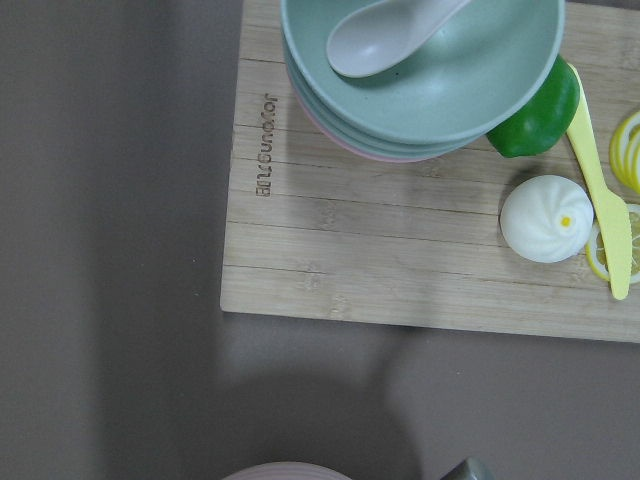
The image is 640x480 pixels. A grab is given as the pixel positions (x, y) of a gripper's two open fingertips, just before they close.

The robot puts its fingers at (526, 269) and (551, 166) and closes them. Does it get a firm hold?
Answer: Yes

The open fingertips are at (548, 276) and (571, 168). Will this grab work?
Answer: Yes

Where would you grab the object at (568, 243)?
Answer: [[534, 275], [542, 160]]

